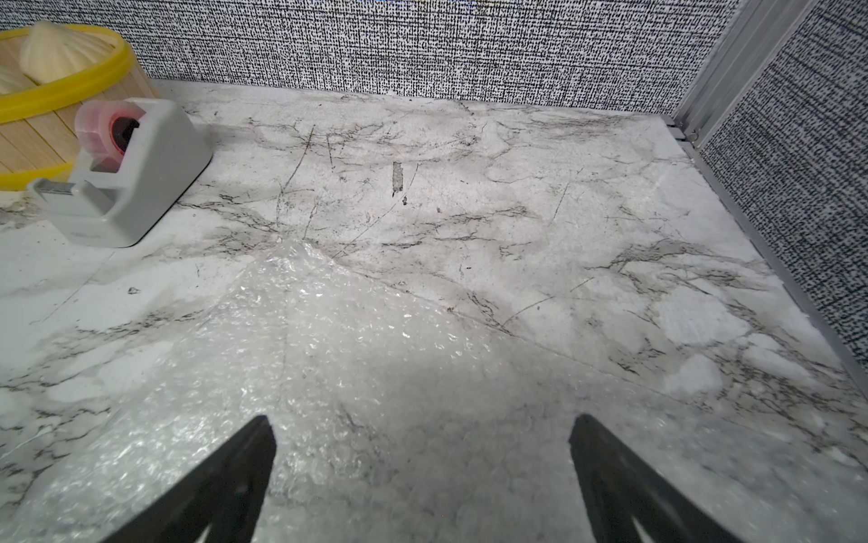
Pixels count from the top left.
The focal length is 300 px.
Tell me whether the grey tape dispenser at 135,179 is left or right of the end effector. left
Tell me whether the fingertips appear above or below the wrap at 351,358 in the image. below
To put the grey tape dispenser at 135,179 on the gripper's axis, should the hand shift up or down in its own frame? up
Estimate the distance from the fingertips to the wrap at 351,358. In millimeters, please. ~92 millimeters
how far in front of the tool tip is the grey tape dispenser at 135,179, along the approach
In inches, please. ~6.0 inches
